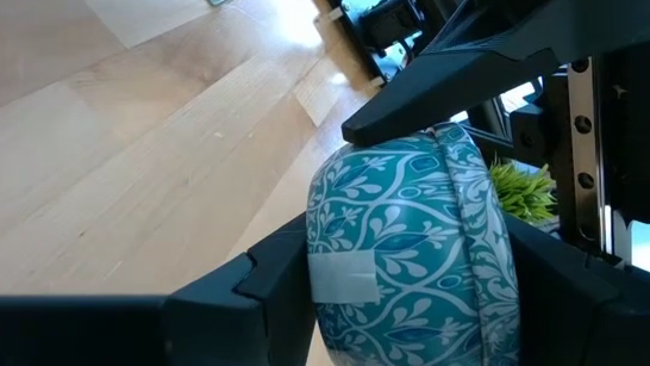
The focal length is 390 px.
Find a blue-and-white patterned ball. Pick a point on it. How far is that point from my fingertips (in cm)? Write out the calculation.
Where the fingertips would meet: at (402, 222), depth ≈ 11.0 cm
Blue-and-white patterned ball: at (412, 262), depth ≈ 7.2 cm
Ahead = object depth − fingertip depth = 7.2 − 11.0 = -3.8 cm
Right of the fingertips ≈ -0.2 cm
Down from the fingertips ≈ 0.1 cm
Straight-line distance = √(ahead² + right² + down²) = √((-3.8)² + (-0.2)² + 0.1²) = 3.8 cm
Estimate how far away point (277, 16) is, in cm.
40.2
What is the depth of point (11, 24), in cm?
19.7
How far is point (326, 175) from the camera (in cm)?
9.0
